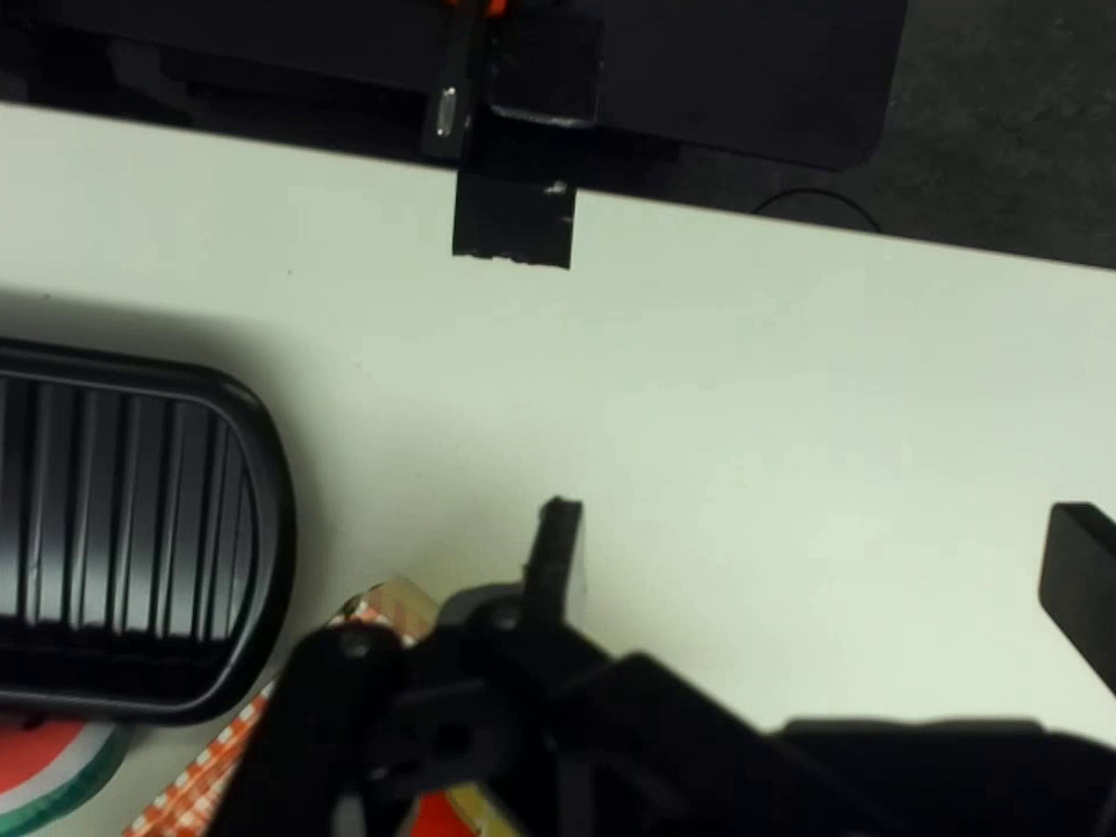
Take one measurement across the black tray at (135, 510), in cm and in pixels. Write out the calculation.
Real size: about 15.0 cm
Edges: (81, 718), (101, 353)
Size in the image = sqrt((101 - 81)^2 + (718 - 353)^2) = 366 px
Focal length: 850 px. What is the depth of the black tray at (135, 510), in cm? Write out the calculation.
Depth = focal length * real size / size in the image = 850 * 15.0 / 366 = 34.8 cm
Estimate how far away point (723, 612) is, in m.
0.400
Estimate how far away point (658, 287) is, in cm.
37.0
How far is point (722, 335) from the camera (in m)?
0.377
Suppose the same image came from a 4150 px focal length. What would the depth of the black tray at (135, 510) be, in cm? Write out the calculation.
Depth = focal length * real size / size in the image = 4150 * 15.0 / 366 = 170.1 cm
